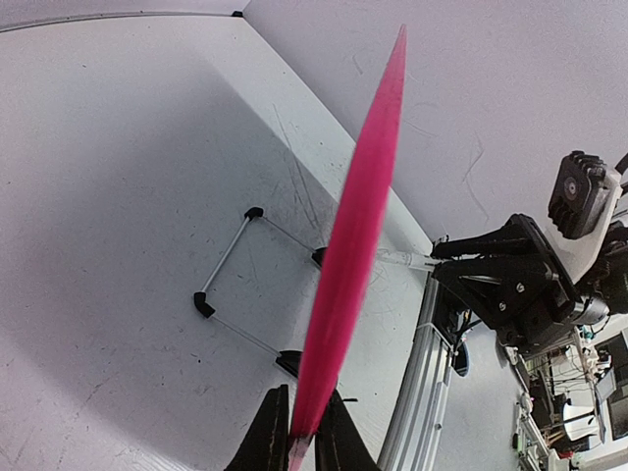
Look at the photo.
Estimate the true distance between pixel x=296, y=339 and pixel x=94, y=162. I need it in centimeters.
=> 28.2 centimeters.
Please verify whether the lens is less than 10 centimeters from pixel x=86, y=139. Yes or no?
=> No.
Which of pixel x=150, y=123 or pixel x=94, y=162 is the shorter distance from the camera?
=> Pixel x=94, y=162.
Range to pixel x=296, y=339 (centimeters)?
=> 35.5 centimeters.
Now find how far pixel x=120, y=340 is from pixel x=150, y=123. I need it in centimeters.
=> 25.0 centimeters.
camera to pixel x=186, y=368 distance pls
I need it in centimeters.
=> 25.7 centimeters.
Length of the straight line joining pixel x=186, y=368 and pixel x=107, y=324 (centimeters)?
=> 7.7 centimeters.
